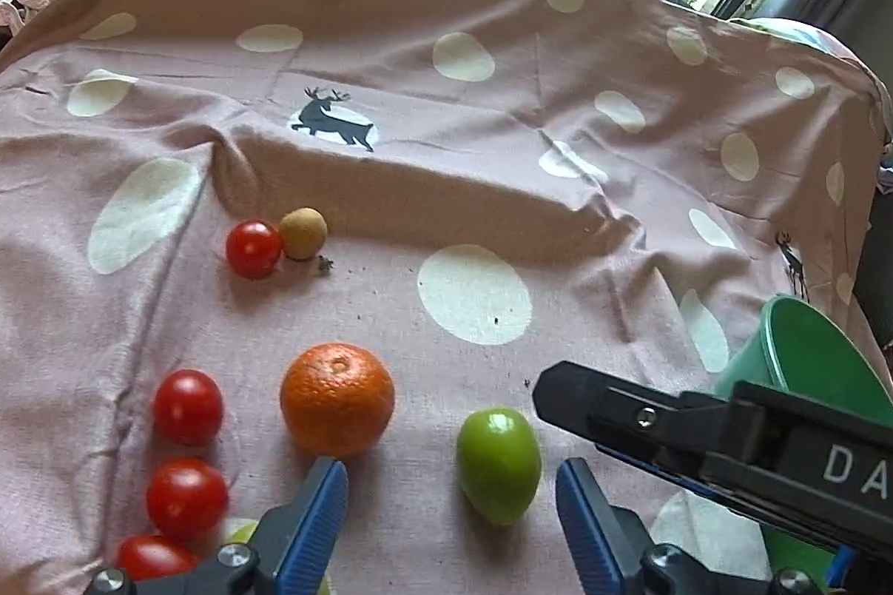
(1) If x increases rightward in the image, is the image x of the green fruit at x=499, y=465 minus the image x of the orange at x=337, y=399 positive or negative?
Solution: positive
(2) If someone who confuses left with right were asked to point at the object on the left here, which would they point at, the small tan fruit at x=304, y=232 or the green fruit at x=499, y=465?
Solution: the green fruit
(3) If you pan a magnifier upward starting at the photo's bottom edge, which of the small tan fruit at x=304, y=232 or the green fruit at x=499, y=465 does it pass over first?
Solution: the green fruit
